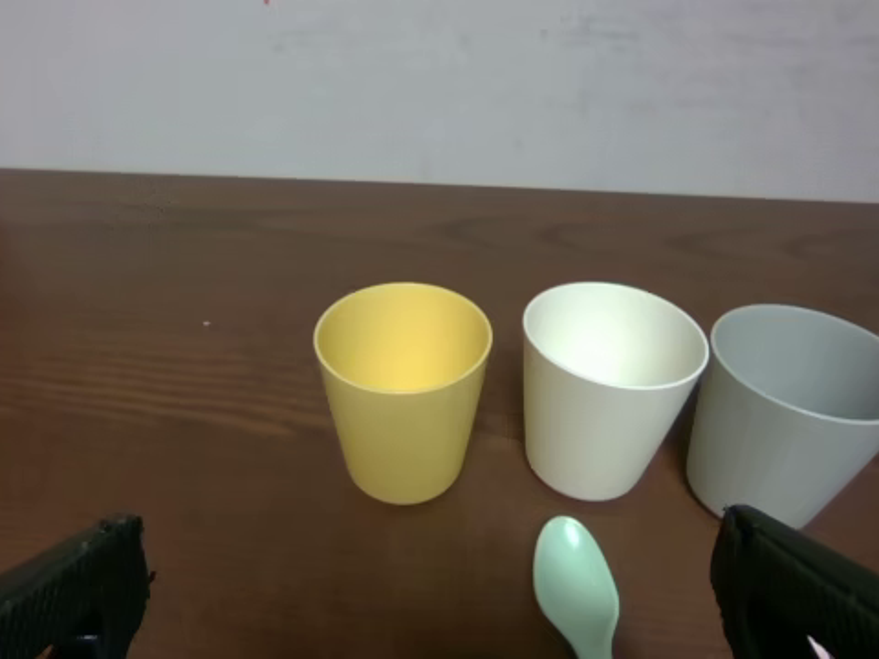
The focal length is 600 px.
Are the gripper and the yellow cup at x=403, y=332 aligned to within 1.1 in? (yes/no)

no

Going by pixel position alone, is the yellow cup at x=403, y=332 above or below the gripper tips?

above

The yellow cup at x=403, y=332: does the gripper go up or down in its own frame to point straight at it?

down

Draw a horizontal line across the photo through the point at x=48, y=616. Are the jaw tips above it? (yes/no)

yes

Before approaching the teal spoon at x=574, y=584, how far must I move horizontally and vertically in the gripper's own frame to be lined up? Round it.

6 cm right; 13 cm down

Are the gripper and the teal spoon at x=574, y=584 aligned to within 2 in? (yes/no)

no

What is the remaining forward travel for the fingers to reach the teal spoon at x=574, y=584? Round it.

10 cm

